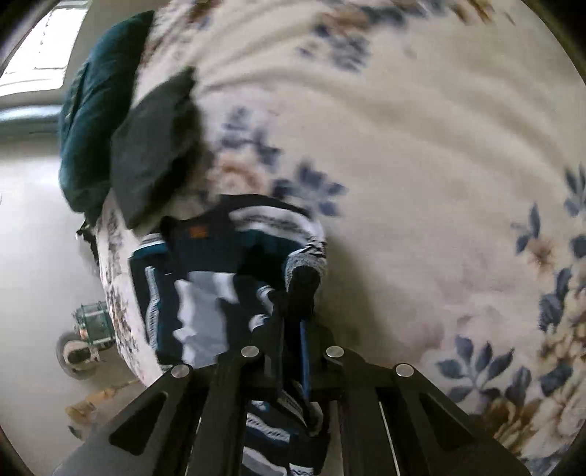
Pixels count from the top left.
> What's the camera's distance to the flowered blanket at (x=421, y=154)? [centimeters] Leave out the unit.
13
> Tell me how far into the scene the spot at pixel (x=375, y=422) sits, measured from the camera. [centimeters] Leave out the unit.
4
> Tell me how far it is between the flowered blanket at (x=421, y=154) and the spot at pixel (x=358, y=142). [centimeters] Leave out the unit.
5
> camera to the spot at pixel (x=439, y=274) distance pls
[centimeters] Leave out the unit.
13
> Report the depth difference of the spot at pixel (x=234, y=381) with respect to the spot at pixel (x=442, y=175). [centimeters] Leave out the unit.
-6
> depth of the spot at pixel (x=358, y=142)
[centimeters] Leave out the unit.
15
